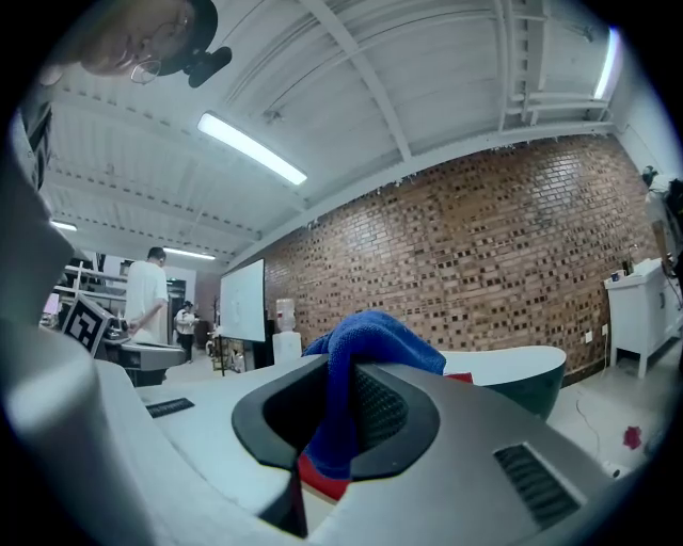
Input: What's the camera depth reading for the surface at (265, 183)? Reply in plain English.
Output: Maybe 2.2 meters.
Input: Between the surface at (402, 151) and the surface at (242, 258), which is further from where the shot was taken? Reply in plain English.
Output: The surface at (242, 258) lies farther out.
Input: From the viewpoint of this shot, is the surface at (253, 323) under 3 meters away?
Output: Yes.
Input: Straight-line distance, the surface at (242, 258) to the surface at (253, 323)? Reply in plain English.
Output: Best guess: 3.2 meters.
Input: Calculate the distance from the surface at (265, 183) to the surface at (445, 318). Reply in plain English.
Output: roughly 3.0 meters
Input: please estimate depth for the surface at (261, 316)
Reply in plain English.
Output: Its depth is about 1.7 meters.
